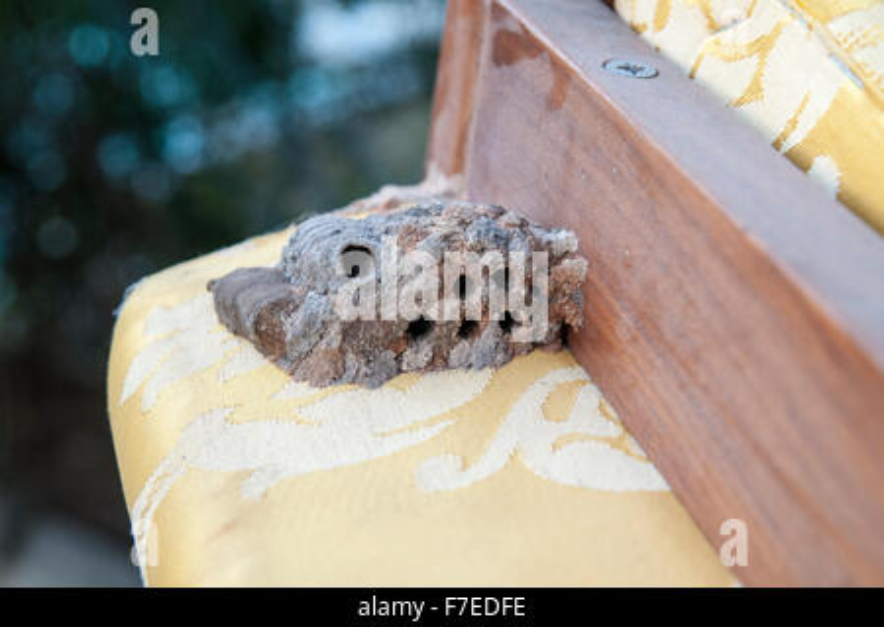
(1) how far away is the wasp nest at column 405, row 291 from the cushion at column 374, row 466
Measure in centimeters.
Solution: 3.6 centimeters
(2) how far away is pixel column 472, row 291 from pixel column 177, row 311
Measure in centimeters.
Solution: 7.8 centimeters
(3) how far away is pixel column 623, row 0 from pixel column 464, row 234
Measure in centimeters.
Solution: 8.2 centimeters
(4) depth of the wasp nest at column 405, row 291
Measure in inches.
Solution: 9.7 inches
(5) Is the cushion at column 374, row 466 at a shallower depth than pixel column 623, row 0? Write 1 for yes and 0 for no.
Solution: 1
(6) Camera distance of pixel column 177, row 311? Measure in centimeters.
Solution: 28.8 centimeters
